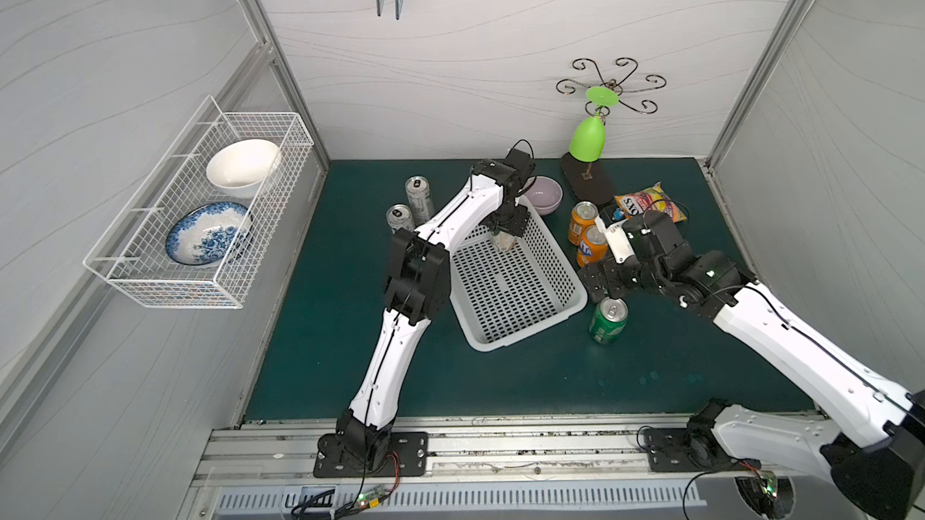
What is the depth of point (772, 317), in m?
0.48
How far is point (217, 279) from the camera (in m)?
0.55
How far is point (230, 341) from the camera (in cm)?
83.1
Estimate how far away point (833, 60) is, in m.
0.84
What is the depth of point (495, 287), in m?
0.97
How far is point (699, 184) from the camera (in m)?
1.21
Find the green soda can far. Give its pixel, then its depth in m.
(609, 319), 0.812 m
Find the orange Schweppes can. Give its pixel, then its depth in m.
(591, 249), 0.938 m
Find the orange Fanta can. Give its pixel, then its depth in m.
(584, 213), 0.990 m
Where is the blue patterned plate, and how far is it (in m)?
(203, 235), 0.659 m
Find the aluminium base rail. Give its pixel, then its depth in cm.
(553, 449), 76.8 cm
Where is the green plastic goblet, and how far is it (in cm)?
(585, 145), 100.6 cm
